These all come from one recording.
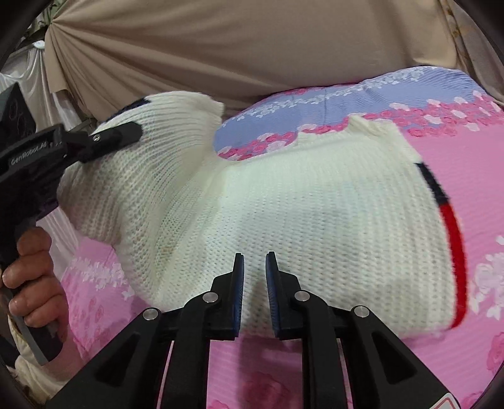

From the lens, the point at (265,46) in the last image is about 38.5 centimeters away.
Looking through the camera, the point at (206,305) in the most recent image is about 7.2 centimeters away.
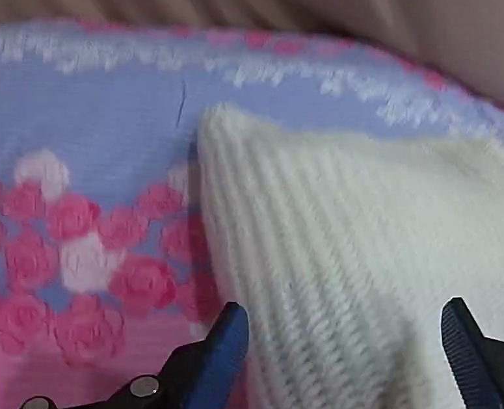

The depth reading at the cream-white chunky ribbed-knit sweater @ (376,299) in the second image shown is 14.1 centimeters.
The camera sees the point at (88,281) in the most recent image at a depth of 19.4 centimeters.
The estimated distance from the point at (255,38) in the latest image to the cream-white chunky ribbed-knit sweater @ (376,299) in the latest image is 37.1 centimeters.
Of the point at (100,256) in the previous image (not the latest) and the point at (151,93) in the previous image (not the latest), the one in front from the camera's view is the point at (100,256) in the previous image (not the latest).
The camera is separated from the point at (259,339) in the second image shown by 13.7 centimeters.
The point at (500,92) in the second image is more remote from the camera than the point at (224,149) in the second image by 27.0 centimeters.
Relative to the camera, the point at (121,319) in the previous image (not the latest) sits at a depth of 20.7 centimeters.
